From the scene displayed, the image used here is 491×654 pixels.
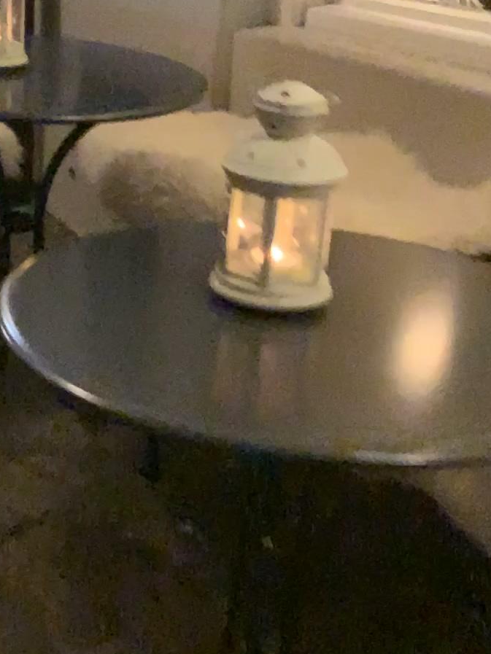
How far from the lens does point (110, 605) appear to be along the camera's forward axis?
1811 millimetres

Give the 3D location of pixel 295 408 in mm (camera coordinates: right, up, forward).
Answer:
(40, -65, 925)

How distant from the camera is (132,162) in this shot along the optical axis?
7.05ft

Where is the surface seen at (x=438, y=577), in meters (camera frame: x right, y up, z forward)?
(0.32, -0.41, 1.93)

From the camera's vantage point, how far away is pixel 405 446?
884mm

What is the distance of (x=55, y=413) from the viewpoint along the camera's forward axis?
2364 mm

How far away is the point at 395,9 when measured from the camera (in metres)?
2.39

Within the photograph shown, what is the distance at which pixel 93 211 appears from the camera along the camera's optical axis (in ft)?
6.59

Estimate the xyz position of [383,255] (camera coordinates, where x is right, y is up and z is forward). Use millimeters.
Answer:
(157, 81, 1349)

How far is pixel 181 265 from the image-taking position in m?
1.23

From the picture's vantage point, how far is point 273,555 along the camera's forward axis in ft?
4.12

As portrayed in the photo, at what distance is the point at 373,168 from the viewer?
6.73 ft
